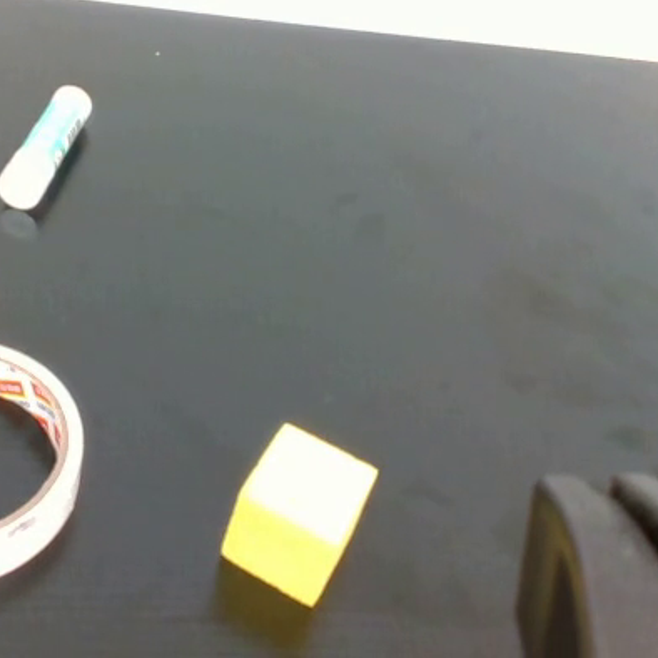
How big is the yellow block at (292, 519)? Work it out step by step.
Real span ≈ 5.1 cm
Edges: (262, 578), (331, 445)
Span in the image = √((331 - 262)² + (578 - 445)²) = 150 px
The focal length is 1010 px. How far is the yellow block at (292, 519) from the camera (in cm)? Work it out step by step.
Depth = focal length · real span / span in the image = 1010 · 5.1 / 150 = 34.3 cm
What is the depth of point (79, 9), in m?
0.64
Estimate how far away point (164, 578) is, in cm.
34.6
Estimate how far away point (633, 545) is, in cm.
9.3
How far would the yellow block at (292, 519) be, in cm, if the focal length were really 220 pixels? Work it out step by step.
Depth = focal length · real span / span in the image = 220 · 5.1 / 150 = 7.5 cm
